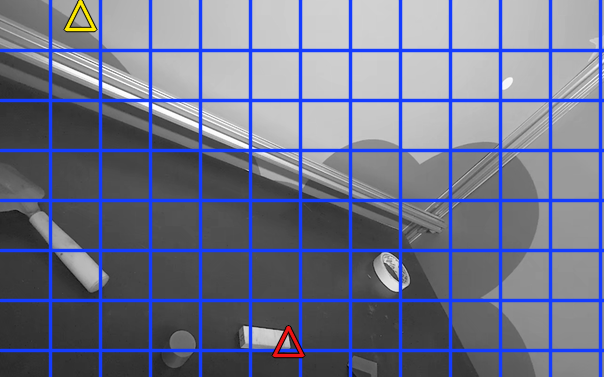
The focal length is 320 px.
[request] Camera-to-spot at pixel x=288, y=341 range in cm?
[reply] 42.8 centimeters
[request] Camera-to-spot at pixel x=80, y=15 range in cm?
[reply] 52.1 centimeters
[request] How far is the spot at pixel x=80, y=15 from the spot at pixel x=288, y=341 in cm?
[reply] 56.0 centimeters
